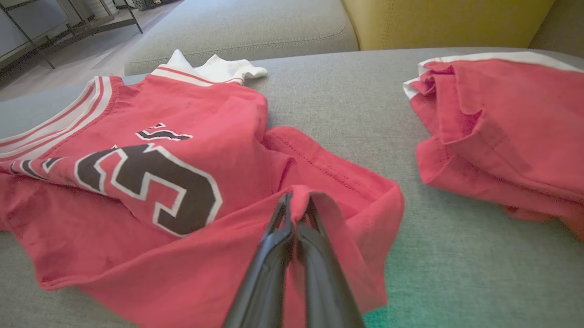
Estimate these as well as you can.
<question>What's nearer the camera in this picture, the spot at (398, 125) or the spot at (70, 279)?</question>
<answer>The spot at (70, 279).</answer>
<question>How far away does the spot at (294, 144) sit from the point where this was shot? Round it.</question>
<answer>16 cm.</answer>
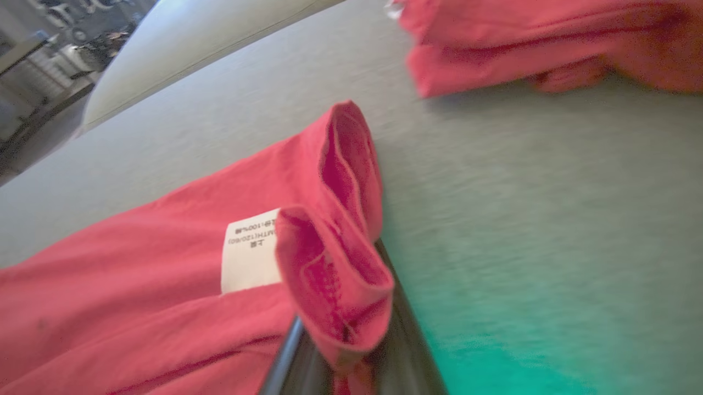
<question>What's nearer the camera in this picture, the spot at (334, 310) or the spot at (145, 365)?</question>
<answer>The spot at (334, 310).</answer>
<question>How far away does the spot at (296, 86) sit from the point where this was shot? Round it.</question>
<answer>18 cm.</answer>
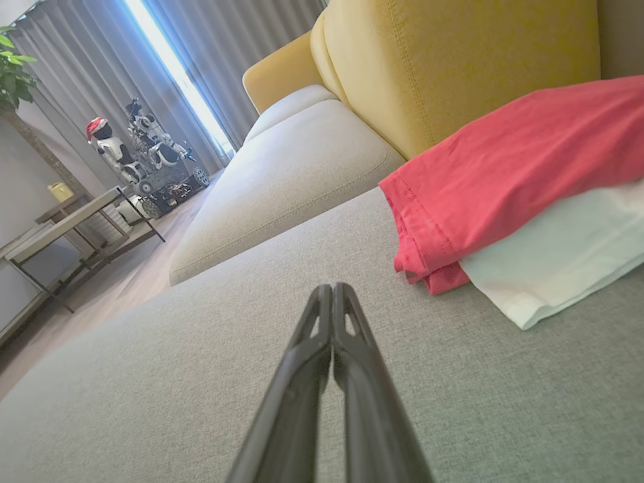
<question>What's nearer the camera in this picture, the spot at (561, 158) or the spot at (249, 221)?</question>
<answer>The spot at (561, 158).</answer>
<question>How far away does the spot at (34, 147) sit from the point where this was shot? Round it.</question>
<answer>297 cm.</answer>
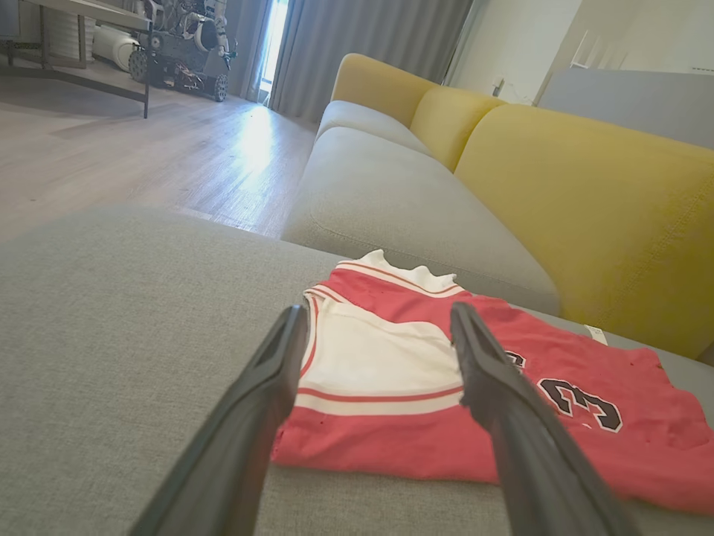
<question>What's nearer the camera in this picture, the spot at (674, 286) or the spot at (65, 80)?</question>
<answer>The spot at (674, 286).</answer>
<question>How far away does the spot at (410, 287) sit from the point where this was shot? Round it.</question>
<answer>41 cm.</answer>
